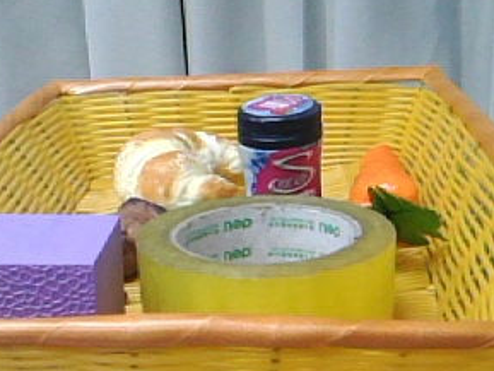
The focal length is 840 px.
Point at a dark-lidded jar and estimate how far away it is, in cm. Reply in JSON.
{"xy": [282, 147], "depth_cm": 45.8}
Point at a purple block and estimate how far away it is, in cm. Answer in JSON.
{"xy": [29, 264], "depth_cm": 31.1}
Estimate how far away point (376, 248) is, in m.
0.335
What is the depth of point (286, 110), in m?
0.462
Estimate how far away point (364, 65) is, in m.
0.727
